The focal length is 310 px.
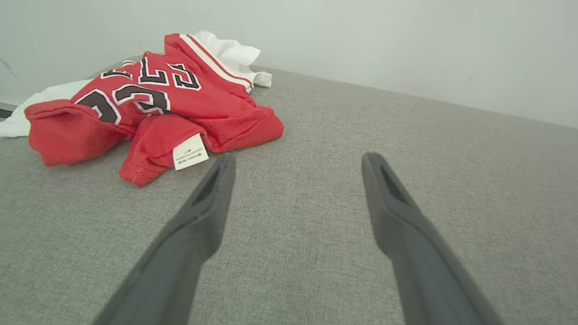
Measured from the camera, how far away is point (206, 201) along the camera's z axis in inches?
3.44

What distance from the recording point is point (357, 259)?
8.58 inches

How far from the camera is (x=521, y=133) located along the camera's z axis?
1.307 feet

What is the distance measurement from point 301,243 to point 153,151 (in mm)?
141

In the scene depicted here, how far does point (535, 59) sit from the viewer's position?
0.565m

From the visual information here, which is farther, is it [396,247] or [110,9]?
[110,9]

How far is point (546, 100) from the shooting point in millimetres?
601

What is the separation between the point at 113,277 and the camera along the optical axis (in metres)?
0.198

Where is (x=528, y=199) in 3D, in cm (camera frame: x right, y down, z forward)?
(22.6, 3.5, 28.2)

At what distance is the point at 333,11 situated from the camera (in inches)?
22.54

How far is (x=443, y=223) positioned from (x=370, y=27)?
0.451 meters

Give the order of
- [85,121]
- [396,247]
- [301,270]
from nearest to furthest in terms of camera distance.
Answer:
[396,247], [301,270], [85,121]

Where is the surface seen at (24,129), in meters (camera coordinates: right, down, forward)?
(-0.256, -0.032, 0.300)

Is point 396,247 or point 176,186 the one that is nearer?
point 396,247

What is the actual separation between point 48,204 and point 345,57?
1.772ft

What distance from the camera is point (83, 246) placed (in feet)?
0.691

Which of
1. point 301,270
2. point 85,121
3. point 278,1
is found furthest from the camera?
point 278,1

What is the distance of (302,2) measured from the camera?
573 millimetres

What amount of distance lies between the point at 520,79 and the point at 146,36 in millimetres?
763

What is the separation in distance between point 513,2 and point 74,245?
0.711m

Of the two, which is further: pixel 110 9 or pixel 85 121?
pixel 110 9

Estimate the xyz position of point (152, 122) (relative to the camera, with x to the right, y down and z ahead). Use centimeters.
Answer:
(-11.5, -3.4, 26.7)

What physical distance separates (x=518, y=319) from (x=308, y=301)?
5.49 inches
